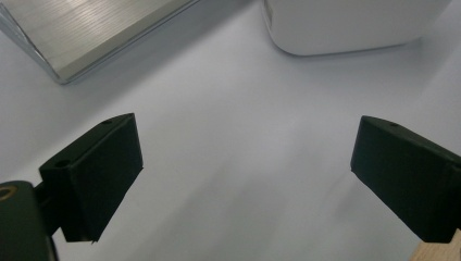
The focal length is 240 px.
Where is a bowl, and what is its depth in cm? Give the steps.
Location: (347, 27)
Endpoints: (268, 28), (425, 28)
Size in the image = 425 - 268 = 157 px
Physical size ~ 10.7 cm
Depth = focal length * physical size / size in the image = 240 * 10.7 / 157 = 16.4 cm
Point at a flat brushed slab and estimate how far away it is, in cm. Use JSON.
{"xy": [82, 33], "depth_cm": 19.6}
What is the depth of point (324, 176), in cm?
13.4
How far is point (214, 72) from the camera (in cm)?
18.1
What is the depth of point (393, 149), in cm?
7.6
